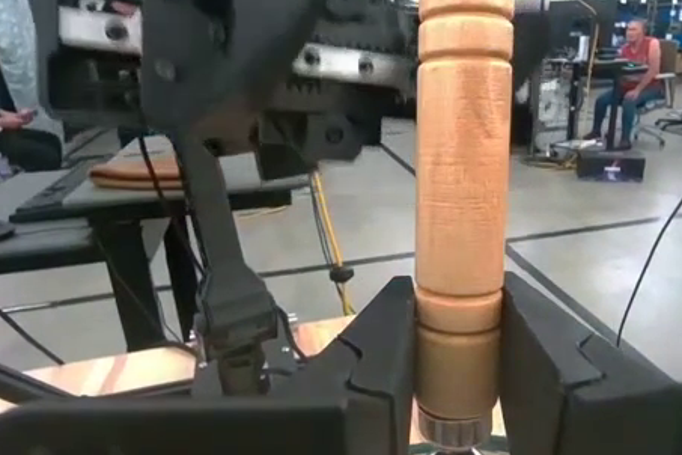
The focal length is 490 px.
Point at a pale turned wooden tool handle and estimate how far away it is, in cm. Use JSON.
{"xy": [464, 79], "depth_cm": 8.5}
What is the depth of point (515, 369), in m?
0.08
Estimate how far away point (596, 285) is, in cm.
259.8
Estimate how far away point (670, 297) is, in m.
2.46
